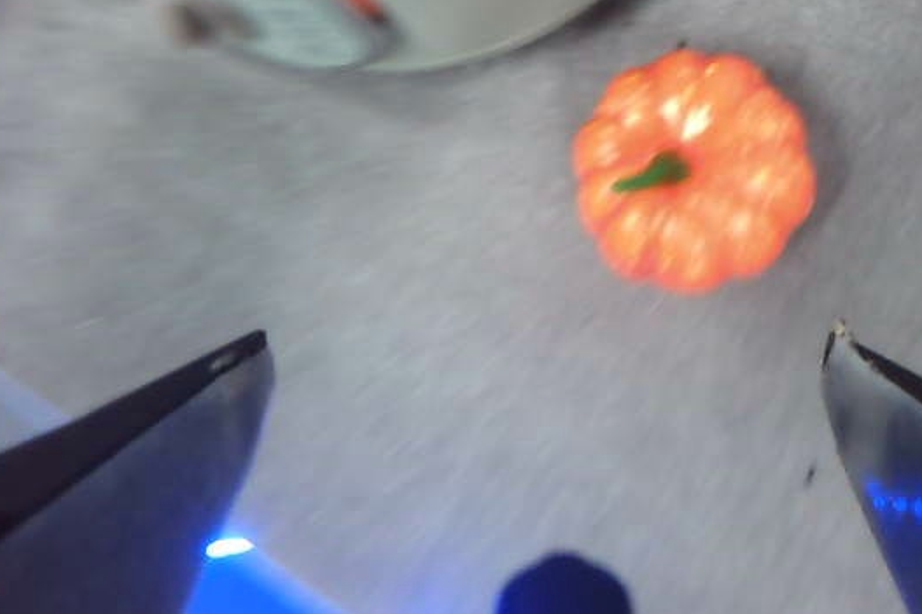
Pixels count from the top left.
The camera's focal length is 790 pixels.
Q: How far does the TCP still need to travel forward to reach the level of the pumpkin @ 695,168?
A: 12.7 centimetres.
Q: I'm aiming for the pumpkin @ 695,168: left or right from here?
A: Right.
